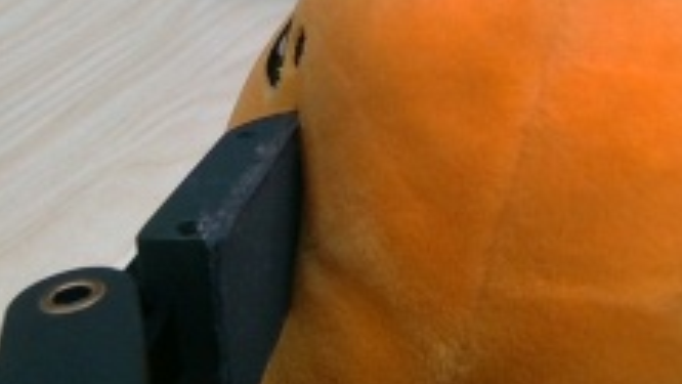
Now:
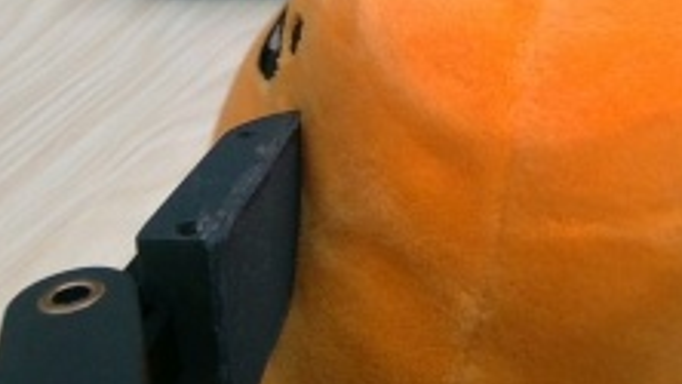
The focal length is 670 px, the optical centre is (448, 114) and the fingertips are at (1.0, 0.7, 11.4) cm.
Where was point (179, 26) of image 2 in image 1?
[207, 2]
